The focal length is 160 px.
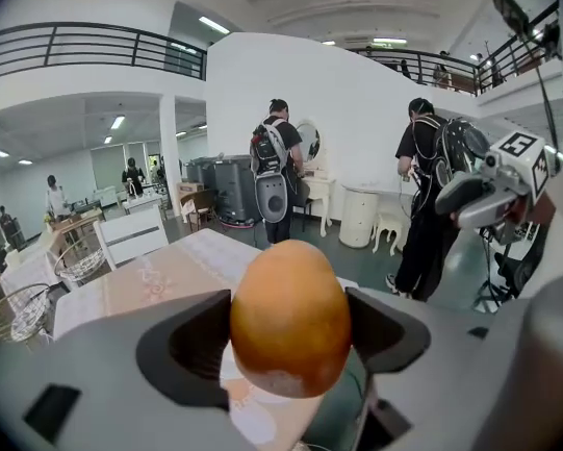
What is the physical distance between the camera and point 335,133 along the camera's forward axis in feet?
6.352

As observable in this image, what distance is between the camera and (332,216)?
244.2 centimetres

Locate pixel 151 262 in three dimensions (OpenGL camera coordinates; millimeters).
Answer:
(-480, -144, -489)

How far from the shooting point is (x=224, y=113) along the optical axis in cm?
261.9

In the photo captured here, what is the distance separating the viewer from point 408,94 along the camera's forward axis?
125.7 centimetres

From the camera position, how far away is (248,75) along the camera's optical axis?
6.881 feet

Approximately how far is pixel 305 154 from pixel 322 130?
440 millimetres

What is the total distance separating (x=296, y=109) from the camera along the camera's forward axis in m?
2.039

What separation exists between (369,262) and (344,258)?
0.289m

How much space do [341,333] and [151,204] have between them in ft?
11.548

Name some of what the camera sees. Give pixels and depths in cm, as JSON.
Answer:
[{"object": "food", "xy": [291, 312], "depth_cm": 6.5}]

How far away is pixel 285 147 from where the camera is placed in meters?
1.320

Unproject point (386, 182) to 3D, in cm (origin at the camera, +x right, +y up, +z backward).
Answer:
(143.9, 57.4, -184.4)

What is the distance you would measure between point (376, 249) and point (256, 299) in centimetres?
206.5

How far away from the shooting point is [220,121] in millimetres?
2732

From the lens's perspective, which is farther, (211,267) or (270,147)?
(270,147)

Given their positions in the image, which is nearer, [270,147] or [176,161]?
[270,147]

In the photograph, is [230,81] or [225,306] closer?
[225,306]
